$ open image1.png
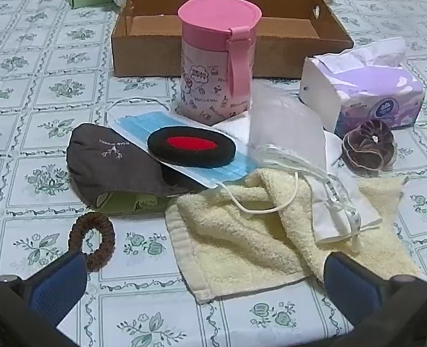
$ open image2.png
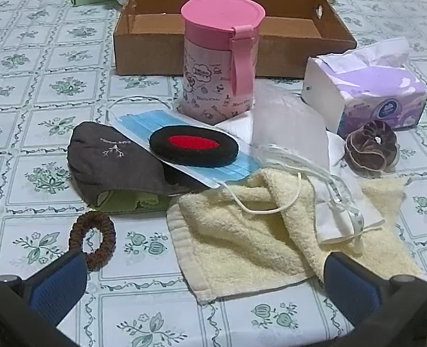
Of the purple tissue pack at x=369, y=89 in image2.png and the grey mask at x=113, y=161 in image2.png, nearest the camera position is the grey mask.
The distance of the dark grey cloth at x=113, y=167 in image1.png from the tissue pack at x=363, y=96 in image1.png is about 29 cm.
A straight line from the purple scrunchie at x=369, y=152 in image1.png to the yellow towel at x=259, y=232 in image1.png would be 16 cm long.
